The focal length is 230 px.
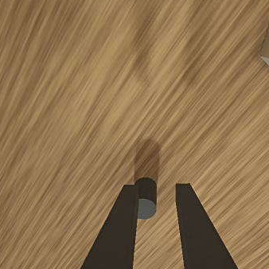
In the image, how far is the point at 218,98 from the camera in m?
0.133

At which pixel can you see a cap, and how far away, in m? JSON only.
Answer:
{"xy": [147, 197], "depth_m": 0.141}

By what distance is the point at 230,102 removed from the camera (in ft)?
0.436

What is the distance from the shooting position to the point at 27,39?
132 millimetres

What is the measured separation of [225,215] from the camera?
0.168 m

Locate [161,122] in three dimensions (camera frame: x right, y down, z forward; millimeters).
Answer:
(17, -7, 143)

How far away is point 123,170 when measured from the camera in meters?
0.160

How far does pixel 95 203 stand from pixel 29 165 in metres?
0.053

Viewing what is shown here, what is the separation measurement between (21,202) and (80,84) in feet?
0.338

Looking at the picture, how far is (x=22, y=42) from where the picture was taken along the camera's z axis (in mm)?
133

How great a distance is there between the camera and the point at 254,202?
0.160 metres

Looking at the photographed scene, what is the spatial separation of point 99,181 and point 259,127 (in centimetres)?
11.4

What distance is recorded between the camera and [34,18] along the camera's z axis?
127mm

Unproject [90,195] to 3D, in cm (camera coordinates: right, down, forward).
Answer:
(-3.1, 4.4, 17.2)
